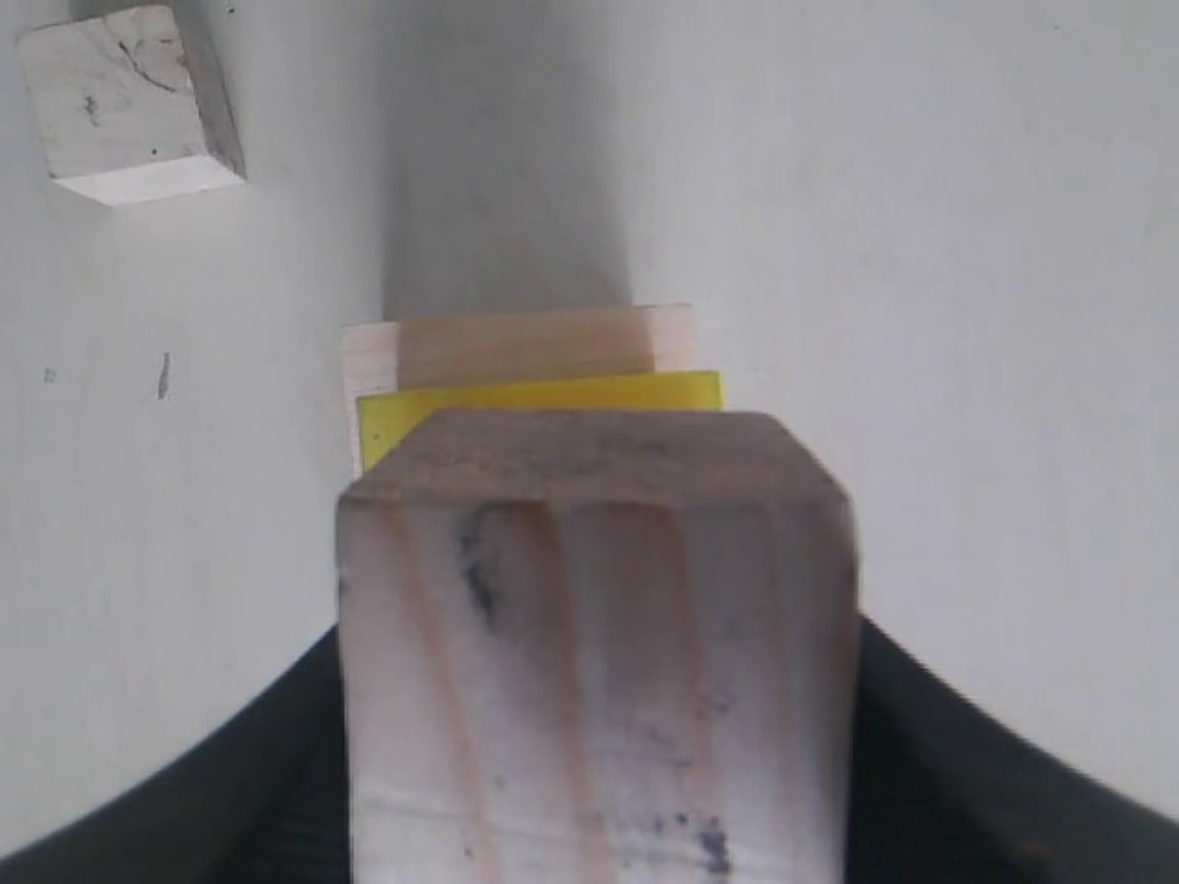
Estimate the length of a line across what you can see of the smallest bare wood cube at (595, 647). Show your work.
Actual span ≈ 4.5 cm
Edges: (341, 647), (855, 647)
Span in the image = 855 - 341 = 514 px
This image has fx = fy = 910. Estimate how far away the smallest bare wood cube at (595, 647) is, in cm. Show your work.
Depth = focal length × actual span / span in the image = 910 × 4.5 / 514 = 8.0 cm
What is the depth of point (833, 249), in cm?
31.1
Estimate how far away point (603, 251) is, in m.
0.30
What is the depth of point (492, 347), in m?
0.22
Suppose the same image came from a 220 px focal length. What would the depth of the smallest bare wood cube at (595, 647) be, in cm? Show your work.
Depth = focal length × actual span / span in the image = 220 × 4.5 / 514 = 1.9 cm
